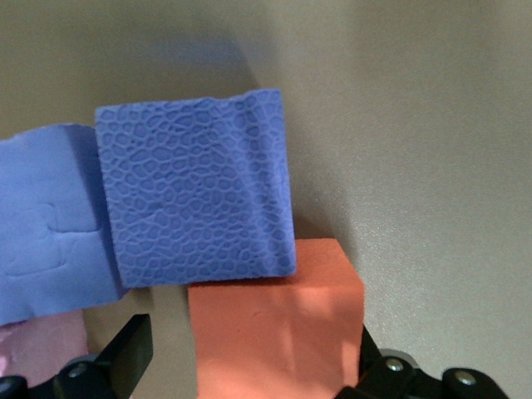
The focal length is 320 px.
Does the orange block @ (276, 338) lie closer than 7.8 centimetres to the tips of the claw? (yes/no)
yes
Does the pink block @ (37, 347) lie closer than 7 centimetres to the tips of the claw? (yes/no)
no
